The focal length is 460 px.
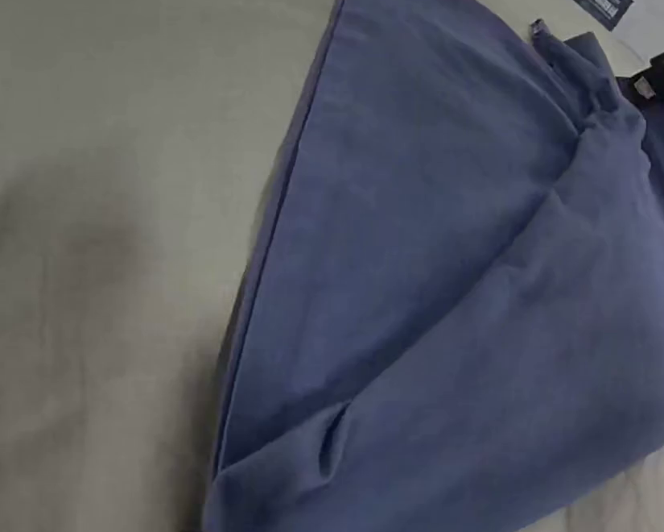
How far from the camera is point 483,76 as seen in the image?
11.06 inches

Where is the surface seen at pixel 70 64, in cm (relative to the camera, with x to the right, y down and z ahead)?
(-9.4, -8.3, 14.7)

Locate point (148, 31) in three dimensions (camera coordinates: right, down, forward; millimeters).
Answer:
(-72, -106, 174)

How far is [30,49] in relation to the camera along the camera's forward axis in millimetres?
141

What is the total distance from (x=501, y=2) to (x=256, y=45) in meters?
0.377

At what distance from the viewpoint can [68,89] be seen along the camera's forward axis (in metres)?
0.144

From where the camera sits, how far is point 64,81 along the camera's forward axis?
0.144 metres

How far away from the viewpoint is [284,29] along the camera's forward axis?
21.9 centimetres

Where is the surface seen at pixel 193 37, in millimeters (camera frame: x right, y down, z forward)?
(-56, -105, 186)

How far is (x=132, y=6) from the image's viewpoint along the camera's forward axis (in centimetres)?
17.5

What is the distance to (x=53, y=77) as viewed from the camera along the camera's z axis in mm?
141

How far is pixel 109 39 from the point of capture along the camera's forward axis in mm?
161

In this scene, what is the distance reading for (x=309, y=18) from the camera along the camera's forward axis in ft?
0.766
